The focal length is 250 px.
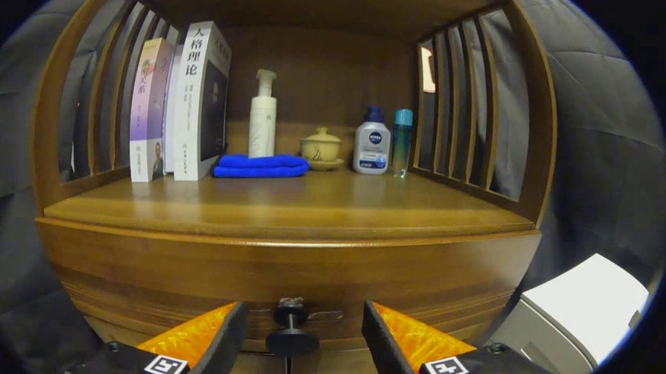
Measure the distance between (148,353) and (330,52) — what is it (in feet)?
1.895

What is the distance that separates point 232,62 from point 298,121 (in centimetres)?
20.8

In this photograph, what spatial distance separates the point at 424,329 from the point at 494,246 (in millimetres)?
134

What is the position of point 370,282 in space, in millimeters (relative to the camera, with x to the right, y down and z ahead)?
(29, 78, 167)

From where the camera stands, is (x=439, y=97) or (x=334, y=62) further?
(x=334, y=62)

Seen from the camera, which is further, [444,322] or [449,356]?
[444,322]

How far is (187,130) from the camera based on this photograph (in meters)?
0.273

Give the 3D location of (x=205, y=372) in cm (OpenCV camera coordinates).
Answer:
(-4.6, 7.8, 5.7)

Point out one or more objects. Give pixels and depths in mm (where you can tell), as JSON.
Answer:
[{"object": "folded blue cloth", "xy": [260, 166], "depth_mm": 331}, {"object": "small lidded ceramic cup", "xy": [321, 148], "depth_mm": 404}, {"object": "wooden drawer", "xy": [291, 278], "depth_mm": 155}, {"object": "slim turquoise bottle", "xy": [402, 140], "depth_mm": 439}, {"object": "blue cap", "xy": [374, 115], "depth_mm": 416}, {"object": "cabinet", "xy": [48, 153]}]

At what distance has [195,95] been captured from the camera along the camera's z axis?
0.867ft

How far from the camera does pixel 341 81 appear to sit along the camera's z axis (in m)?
0.479

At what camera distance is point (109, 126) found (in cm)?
23.5

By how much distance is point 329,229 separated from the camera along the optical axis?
16.9 centimetres

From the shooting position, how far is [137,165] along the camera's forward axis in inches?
10.01

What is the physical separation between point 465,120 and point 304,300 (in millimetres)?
376

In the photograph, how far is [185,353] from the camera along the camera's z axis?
0.217 ft

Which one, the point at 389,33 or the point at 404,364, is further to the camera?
the point at 389,33

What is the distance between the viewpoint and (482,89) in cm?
30.1
